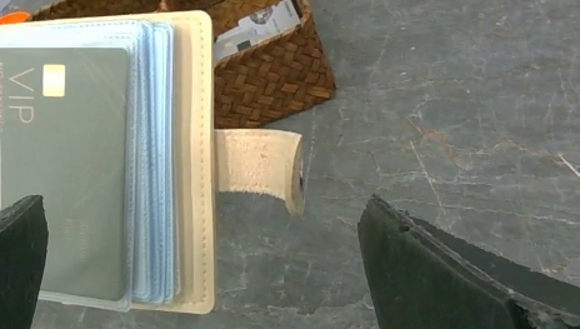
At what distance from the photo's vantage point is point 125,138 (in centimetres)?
17.3

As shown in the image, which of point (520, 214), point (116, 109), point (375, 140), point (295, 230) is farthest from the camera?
point (375, 140)

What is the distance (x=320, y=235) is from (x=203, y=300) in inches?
7.64

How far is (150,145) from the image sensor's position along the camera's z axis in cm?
17.5

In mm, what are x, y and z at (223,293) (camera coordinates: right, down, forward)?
(-46, 86, 364)

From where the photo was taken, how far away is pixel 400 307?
12.4 centimetres

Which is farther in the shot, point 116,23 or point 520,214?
point 520,214

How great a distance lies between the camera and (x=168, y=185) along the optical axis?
176 millimetres

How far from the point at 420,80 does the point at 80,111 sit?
0.30m

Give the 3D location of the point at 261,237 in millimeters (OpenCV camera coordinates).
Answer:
(-21, 50, 382)

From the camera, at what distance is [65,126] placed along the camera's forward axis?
0.573ft

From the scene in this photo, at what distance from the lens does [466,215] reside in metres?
0.35

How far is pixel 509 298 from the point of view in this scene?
0.09 m

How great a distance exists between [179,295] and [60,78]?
3.33 inches

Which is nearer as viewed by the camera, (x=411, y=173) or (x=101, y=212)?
(x=101, y=212)

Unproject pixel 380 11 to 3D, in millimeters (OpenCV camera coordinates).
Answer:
(77, -133, 481)

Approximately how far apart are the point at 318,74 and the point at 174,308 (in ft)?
0.88

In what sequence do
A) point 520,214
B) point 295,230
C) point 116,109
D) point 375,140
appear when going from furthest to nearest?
point 375,140 > point 295,230 > point 520,214 > point 116,109

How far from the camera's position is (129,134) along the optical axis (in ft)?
0.57

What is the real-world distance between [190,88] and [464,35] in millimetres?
320

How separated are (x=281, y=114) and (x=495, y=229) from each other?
0.17m

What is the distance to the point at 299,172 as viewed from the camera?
0.19 metres

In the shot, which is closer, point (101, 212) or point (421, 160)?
point (101, 212)
